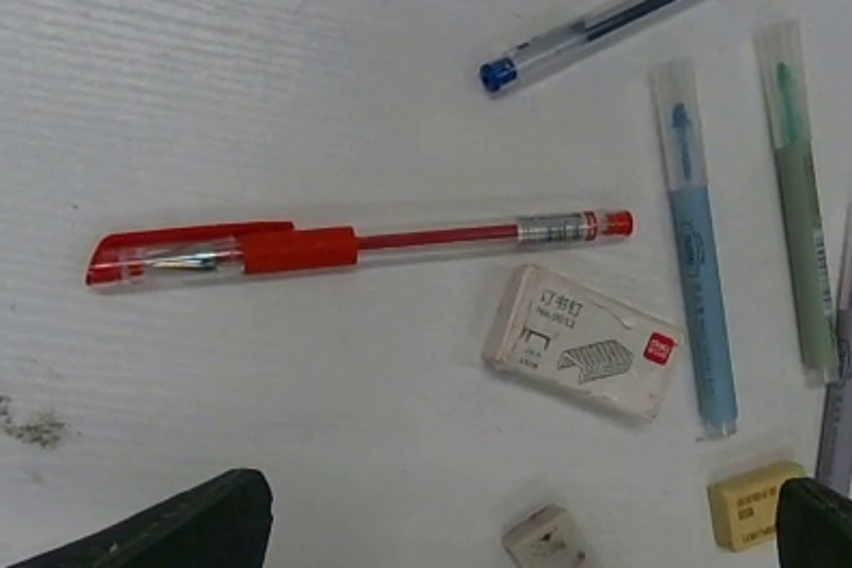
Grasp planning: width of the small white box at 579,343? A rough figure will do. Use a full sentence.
The true width of the small white box at 579,343 is 3 cm.

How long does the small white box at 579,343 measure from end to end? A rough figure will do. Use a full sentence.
The estimated length of the small white box at 579,343 is 6 cm.

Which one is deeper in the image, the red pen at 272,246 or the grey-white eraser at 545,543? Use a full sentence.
Of the grey-white eraser at 545,543 and the red pen at 272,246, the one sitting further away is the grey-white eraser.

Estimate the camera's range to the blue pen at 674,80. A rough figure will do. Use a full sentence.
The estimated depth of the blue pen at 674,80 from the camera is 25 cm.

